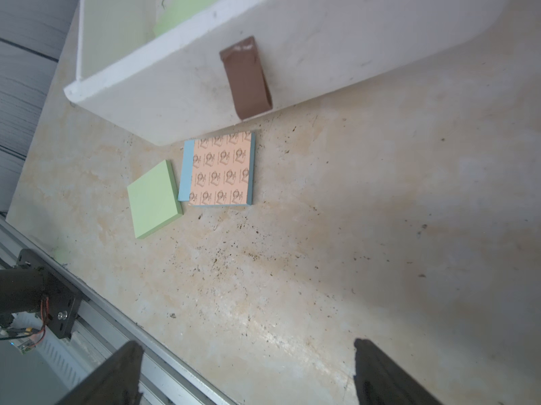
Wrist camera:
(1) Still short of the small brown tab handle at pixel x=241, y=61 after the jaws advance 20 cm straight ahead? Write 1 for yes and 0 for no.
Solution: 0
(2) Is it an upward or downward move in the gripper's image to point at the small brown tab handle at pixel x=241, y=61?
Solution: I'd say up.
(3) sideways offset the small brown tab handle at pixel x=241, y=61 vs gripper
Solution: Something like 0.6 cm left.
